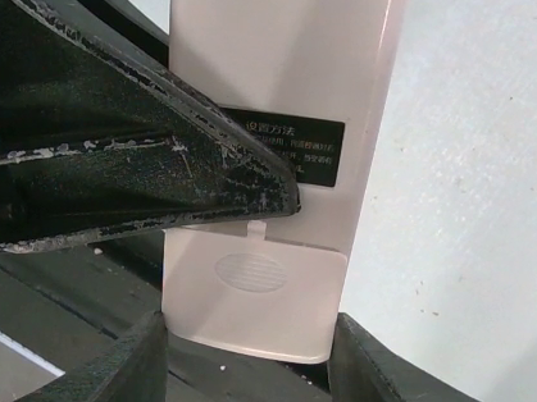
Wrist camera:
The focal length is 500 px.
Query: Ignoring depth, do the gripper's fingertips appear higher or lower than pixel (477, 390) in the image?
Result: In the image, the gripper's fingertips appear higher than pixel (477, 390).
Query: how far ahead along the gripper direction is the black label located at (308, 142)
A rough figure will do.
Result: 2 centimetres more.
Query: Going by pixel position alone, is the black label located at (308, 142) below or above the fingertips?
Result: The black label located at (308, 142) appears above the fingertips in the photo.
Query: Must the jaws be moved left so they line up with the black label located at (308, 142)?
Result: Nope.
